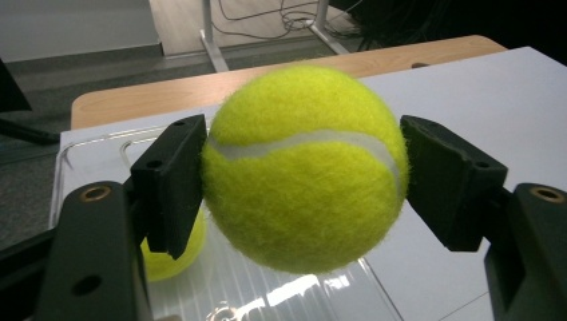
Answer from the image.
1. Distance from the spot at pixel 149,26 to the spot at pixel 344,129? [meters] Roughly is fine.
1.9 metres
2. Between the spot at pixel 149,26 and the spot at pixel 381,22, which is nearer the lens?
the spot at pixel 149,26
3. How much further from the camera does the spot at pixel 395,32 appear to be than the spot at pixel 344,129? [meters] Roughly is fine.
1.7 metres
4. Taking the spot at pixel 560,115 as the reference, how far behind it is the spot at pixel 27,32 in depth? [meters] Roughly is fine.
1.0 metres
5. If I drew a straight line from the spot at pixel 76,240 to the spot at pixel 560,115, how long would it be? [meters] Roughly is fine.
0.6 metres
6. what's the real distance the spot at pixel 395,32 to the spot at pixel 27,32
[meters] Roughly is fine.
2.0 metres
